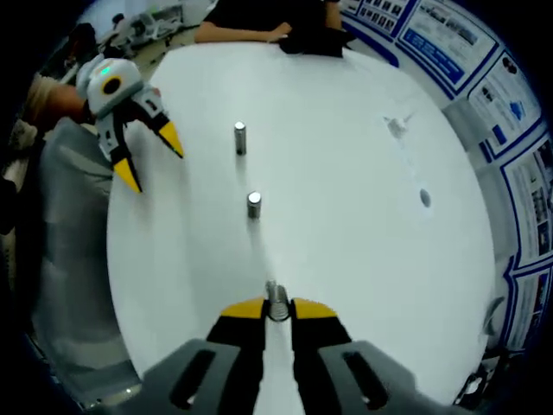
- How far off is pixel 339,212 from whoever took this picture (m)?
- roughly 0.249 m
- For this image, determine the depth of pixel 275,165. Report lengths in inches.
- roughly 10.1 in
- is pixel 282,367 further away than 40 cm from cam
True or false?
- false
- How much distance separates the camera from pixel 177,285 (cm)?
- roughly 18.8 cm
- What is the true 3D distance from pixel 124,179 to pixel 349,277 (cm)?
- roughly 30.7 cm
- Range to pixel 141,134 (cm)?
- roughly 24.0 cm
